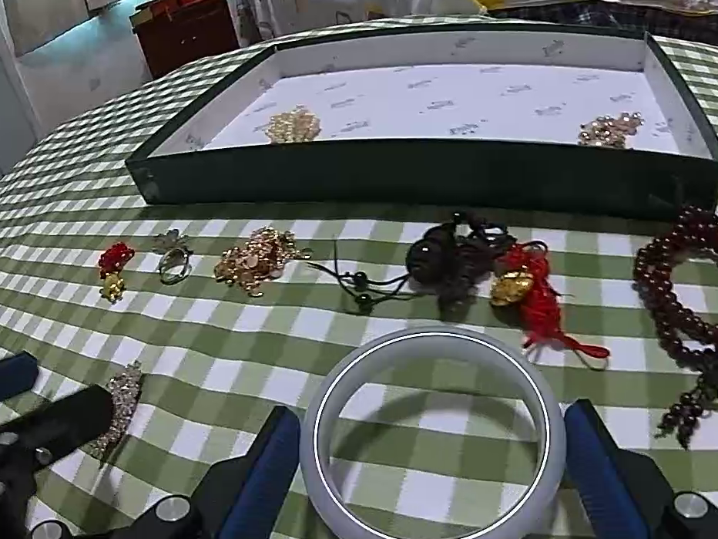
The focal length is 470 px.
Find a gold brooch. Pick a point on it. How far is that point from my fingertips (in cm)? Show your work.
Where the fingertips would meet: at (431, 425), depth ~ 12.9 cm
Gold brooch: at (261, 257), depth ~ 20.3 cm
Forward = object depth - fingertip depth = 20.3 - 12.9 = 7.4 cm
Right of the fingertips ~ -7.5 cm
Down from the fingertips ~ -5.3 cm
Distance = sqrt(forward**2 + right**2 + down**2) = sqrt(7.4**2 + (-7.5)**2 + (-5.3)**2) = 11.8 cm
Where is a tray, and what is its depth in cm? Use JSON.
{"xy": [458, 115], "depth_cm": 29.1}
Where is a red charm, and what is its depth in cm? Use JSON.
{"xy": [540, 306], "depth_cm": 16.2}
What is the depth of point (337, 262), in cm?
20.5
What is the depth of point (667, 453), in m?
0.13
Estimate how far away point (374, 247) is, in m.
0.21
